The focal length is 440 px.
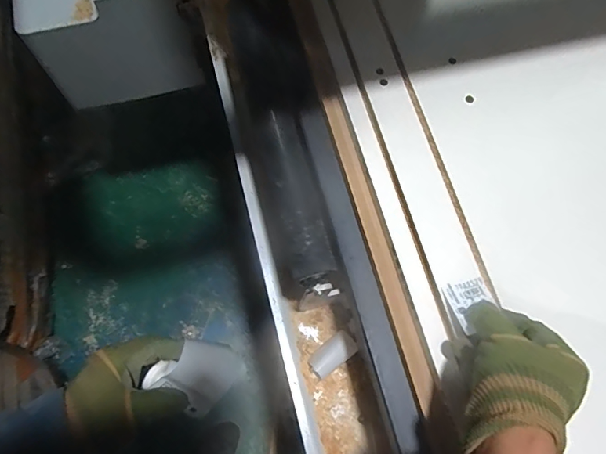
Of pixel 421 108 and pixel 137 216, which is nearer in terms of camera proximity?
pixel 421 108

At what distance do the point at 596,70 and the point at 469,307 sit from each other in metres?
0.358

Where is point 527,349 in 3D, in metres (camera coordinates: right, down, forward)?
(0.177, 0.097, 0.366)

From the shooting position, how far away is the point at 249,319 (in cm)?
135.5

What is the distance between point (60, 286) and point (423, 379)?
1272mm

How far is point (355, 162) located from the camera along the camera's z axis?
0.530 metres

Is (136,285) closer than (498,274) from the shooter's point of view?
No

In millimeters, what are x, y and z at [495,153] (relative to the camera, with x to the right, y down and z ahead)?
(241, -93, 579)

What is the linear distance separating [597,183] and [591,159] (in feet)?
0.110

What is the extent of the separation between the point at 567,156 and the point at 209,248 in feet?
3.583

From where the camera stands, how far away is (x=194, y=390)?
17.26 inches

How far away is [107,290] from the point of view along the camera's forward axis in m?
1.397

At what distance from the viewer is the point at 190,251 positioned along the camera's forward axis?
1.461 meters

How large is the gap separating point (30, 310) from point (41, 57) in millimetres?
719

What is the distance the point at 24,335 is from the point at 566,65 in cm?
128.5

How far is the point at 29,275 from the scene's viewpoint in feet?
3.919

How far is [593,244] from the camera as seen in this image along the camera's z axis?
61.1cm

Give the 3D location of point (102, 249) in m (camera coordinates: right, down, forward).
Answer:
(-0.677, 0.075, 1.438)

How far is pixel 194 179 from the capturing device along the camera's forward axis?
1.478 meters

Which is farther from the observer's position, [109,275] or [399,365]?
[109,275]

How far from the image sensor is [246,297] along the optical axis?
4.530 feet

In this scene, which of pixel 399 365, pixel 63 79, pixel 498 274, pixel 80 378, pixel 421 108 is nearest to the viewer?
pixel 80 378

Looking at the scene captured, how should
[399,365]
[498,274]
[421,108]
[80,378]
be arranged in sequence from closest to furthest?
[80,378] → [399,365] → [421,108] → [498,274]
